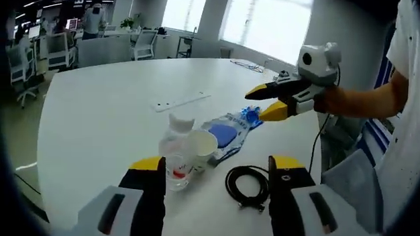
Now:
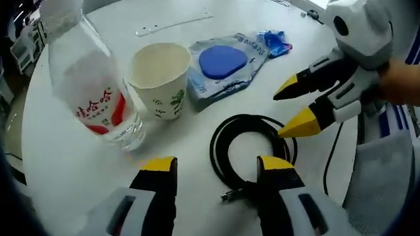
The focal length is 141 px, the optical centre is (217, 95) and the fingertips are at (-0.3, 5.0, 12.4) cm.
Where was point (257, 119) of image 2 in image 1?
[249, 167]
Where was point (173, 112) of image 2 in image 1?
[203, 168]
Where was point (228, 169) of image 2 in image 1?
[237, 192]
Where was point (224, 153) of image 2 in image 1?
[233, 184]
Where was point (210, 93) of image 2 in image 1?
[220, 156]
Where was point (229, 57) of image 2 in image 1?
[226, 132]
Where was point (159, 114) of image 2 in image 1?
[196, 169]
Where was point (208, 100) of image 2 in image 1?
[219, 160]
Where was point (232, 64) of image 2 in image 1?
[228, 137]
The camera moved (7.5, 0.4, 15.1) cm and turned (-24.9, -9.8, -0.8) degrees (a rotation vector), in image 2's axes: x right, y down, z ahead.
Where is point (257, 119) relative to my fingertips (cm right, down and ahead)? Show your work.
In image 1: (249, 167)
Lens distortion: too large to triangulate
Estimated depth: about 19.4 cm
Right of the camera: about 5.7 cm
Down from the camera: about 3.3 cm
Offset = (right, down, depth) - fingertips = (5.7, 3.3, 19.4) - (-0.3, 5.0, 12.4) = (6.0, -1.7, 7.0) cm
Between the fingers? no
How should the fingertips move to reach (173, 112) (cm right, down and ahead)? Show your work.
In image 1: (203, 168)
Lens distortion: small
Without the rotation = (203, 168) rotated by (24.9, 9.8, 0.8) degrees = (227, 101)
Shift in x = 227 - 173 = 54 px
Pixels from centre = 227 - 217 = 10 px
Depth = (focal length * move right - pixels from centre * move ahead) / shift = (141 * 7.5 - 10 * 15.1) / 54 = (1057.5 - 151) / 54 = 906.5 / 54 = 16.8 cm
Right of the camera: about -5.4 cm
Down from the camera: about 2.1 cm
Offset = (right, down, depth) - fingertips = (-5.4, 2.1, 16.8) - (-0.3, 5.0, 12.4) = (-5.1, -2.9, 4.4) cm
Between the fingers? no
